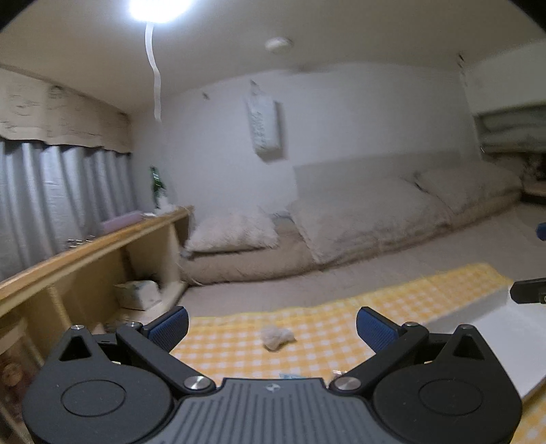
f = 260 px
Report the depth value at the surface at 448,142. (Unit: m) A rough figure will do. 1.24 m.
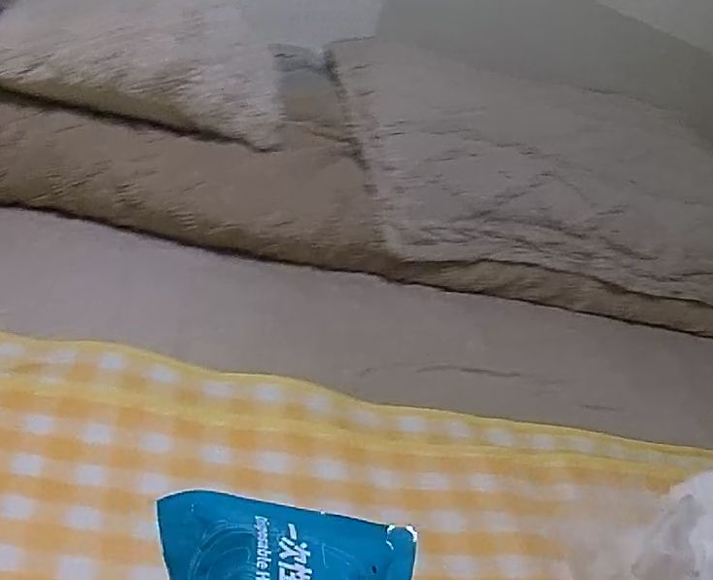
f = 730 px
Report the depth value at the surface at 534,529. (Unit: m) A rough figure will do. 0.48 m.
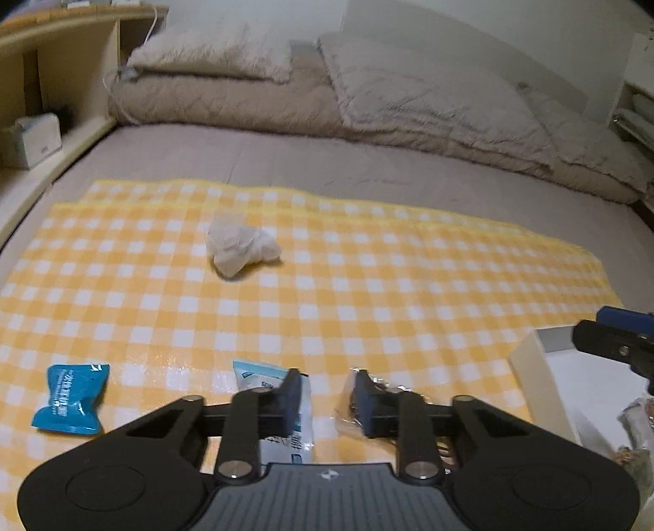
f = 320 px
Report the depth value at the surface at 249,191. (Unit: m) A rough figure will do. 0.43 m.
